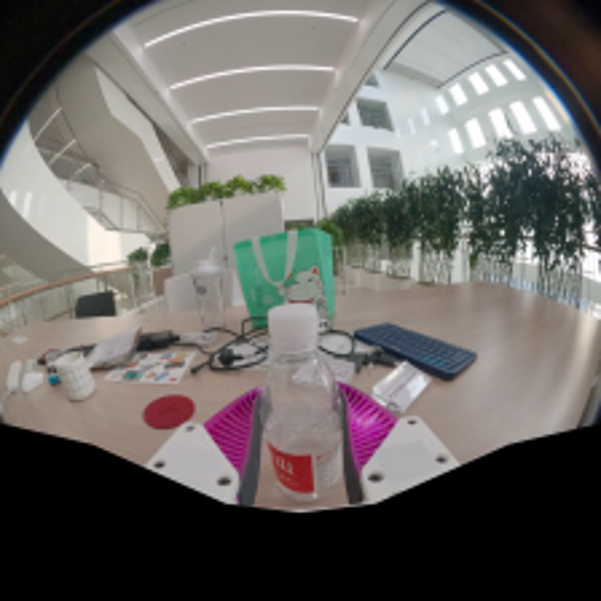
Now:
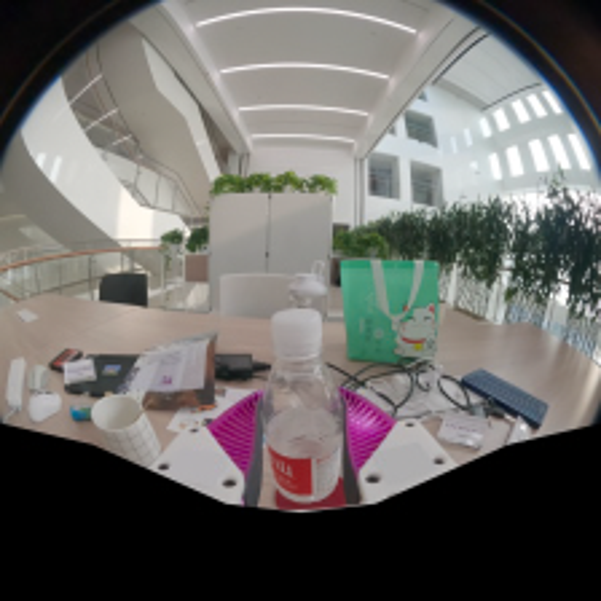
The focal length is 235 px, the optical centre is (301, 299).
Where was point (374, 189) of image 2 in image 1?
[334, 180]
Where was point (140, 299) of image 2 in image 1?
[109, 312]
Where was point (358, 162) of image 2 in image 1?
[314, 156]
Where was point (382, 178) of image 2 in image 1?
[341, 169]
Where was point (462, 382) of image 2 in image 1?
[354, 335]
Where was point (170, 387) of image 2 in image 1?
[110, 356]
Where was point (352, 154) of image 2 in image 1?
[308, 149]
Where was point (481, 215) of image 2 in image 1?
[431, 187]
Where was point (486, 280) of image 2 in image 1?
[445, 249]
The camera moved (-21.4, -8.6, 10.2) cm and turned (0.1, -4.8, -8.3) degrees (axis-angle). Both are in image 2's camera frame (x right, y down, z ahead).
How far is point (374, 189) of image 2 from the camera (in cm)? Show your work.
Match in image 1: (334, 180)
Lens distortion: too large to triangulate
Depth by eye ≈ 723.9 cm
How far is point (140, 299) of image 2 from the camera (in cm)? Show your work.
Match in image 1: (109, 312)
Lens distortion: too large to triangulate
Depth by eye ≈ 125.0 cm
